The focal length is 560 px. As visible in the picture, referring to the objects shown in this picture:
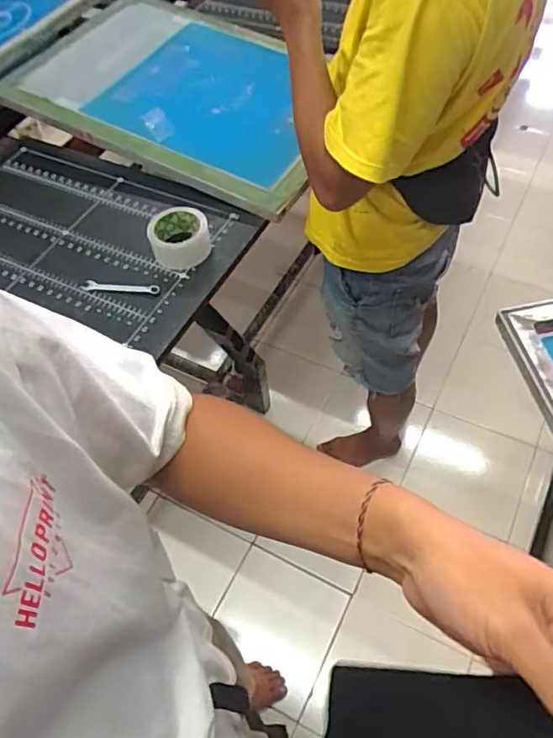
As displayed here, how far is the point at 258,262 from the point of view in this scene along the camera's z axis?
2.017 m

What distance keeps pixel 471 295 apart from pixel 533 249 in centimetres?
28.2

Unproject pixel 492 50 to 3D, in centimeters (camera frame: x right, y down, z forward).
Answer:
(23.7, -34.9, 61.3)

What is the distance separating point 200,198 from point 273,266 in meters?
0.994

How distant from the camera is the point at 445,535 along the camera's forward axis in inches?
11.61

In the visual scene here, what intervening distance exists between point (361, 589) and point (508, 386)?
741 mm

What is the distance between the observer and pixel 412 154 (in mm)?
700

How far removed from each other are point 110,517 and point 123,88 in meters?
1.054

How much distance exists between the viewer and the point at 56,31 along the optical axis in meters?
1.297

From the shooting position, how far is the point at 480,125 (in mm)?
734

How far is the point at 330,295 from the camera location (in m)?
1.039

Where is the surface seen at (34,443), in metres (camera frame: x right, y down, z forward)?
(-0.127, 0.039, 0.294)

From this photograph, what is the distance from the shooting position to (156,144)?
1.027m

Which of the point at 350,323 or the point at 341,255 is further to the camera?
the point at 350,323

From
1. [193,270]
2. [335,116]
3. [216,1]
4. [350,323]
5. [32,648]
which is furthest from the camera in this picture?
[216,1]

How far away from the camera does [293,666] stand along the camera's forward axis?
134.9cm

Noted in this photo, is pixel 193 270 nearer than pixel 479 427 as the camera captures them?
Yes

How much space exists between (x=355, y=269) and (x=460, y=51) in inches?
15.16

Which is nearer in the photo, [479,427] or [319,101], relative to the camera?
[319,101]

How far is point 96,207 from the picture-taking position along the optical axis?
1.033m

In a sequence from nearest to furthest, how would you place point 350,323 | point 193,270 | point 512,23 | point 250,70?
point 512,23 → point 193,270 → point 350,323 → point 250,70

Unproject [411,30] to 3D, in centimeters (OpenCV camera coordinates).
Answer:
(14.0, -35.1, 58.2)

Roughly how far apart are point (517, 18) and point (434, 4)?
0.099 m
